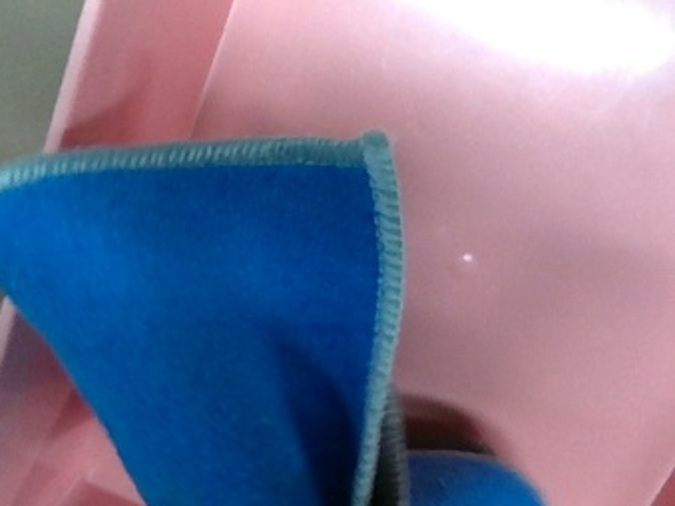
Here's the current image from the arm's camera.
Tell me the distance between the camera and the spot at pixel [24, 331]. Report lengths in centimetres.
20.9

What is the range offset of the spot at pixel [247, 76] behind the spot at pixel [170, 351]? Report lengths in centimetres.
12.1

depth check: the spot at pixel [421, 491] vs the spot at pixel [225, 313], which is farther
spot at pixel [421, 491]

How far does the camera sit from the blue cloth at [206, 325]? Report lengths in centimetres.
14.7

If I'm looking through this camera, how far away is the spot at pixel [0, 369]? Report lengths in centimetres.
20.4

how far away is the spot at pixel [331, 132] from the camera in this shot
Report lengths in centimetres.
27.2

